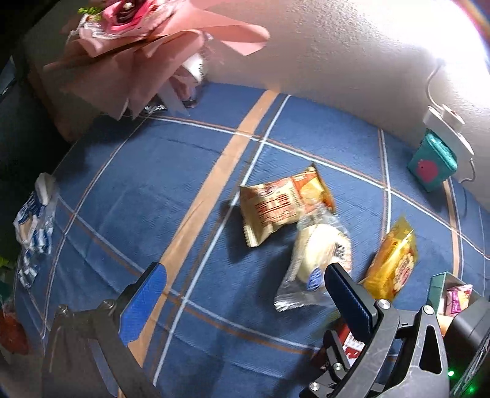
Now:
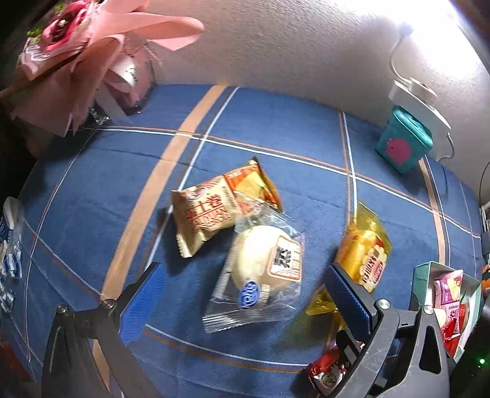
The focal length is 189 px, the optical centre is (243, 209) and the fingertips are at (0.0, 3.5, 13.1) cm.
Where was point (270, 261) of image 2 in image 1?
[330, 253]
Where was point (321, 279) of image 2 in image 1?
[359, 276]
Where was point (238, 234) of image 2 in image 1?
[300, 230]
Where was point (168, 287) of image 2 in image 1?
[226, 274]
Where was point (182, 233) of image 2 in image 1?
[249, 225]
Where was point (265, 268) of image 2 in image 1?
[327, 258]
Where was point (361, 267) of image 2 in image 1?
[396, 269]
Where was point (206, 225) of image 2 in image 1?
[275, 219]
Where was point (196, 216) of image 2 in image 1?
[267, 210]
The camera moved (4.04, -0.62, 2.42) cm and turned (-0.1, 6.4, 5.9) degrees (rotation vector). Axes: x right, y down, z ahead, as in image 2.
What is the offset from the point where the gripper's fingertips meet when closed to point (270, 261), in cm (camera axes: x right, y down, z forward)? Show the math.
Match in image 1: (330, 253)
Lens distortion: too large to triangulate
Estimated depth ≈ 12.3 cm
Right of the camera = (x - centre x) · depth / focal length = (270 - 243) · 12.3 / 189 = 1.8 cm
Down from the camera = (y - centre y) · depth / focal length = (261 - 209) · 12.3 / 189 = 3.4 cm
Offset = (right, down, depth) - fingertips = (1.8, 3.4, 12.3) - (0.0, 3.5, 13.1) = (1.8, -0.1, -0.8) cm
Is that point where the fingertips would close? yes
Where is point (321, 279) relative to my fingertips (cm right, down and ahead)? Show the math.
Match in image 1: (359, 276)
Lens distortion: too large to triangulate
Estimated depth ≈ 16.2 cm
Right of the camera ≈ 7.5 cm
Down from the camera ≈ 6.7 cm
Offset = (right, down, depth) - fingertips = (7.5, 6.7, 16.2) - (0.0, 3.5, 13.1) = (7.5, 3.2, 3.1) cm
Is that point where the fingertips would close? no
